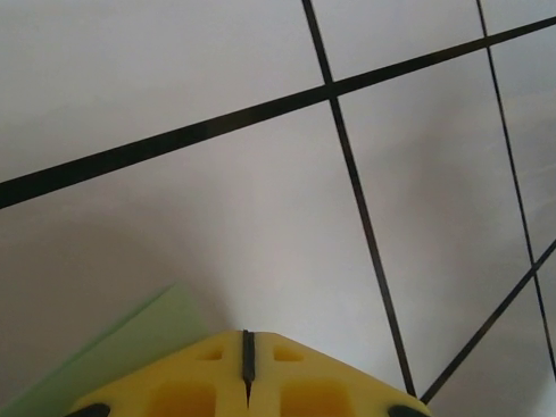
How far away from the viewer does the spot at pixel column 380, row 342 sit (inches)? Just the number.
5.2
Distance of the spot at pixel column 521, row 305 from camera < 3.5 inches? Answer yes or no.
no
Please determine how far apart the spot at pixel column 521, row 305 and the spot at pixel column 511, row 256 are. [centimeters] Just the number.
2.2
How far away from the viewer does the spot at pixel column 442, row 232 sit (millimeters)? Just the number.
157
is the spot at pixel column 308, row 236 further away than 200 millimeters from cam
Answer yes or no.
no
